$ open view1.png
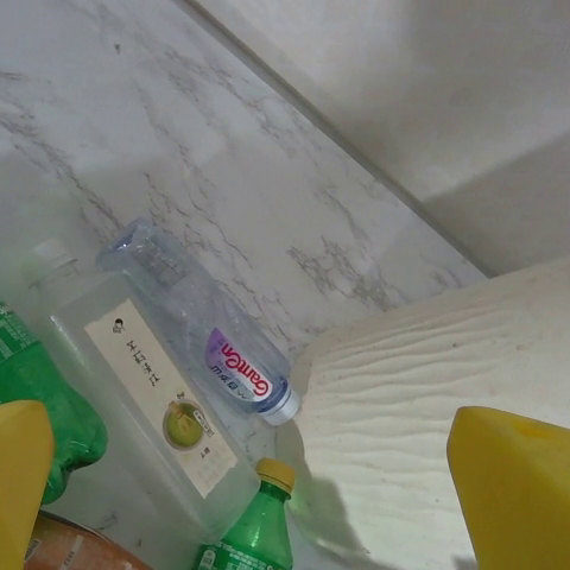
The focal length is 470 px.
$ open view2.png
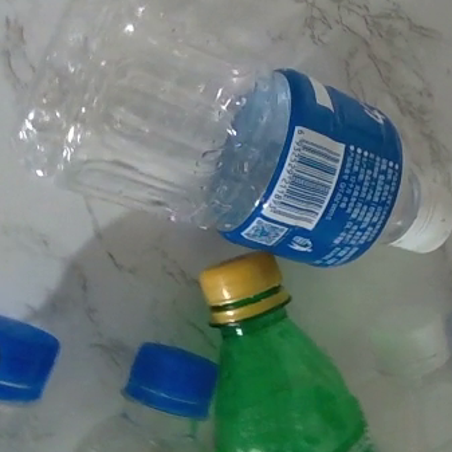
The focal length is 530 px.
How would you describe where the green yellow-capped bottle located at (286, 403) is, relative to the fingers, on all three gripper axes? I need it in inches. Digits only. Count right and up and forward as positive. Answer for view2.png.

(0.4, -3.2, 1.8)

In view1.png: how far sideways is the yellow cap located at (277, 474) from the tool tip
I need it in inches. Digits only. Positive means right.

0.7

